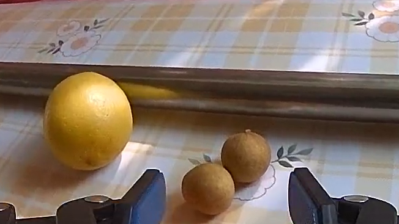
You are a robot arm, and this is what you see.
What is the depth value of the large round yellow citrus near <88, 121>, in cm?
24.8 centimeters
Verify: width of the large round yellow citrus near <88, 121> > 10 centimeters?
Nope
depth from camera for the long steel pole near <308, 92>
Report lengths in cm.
25.7 centimeters
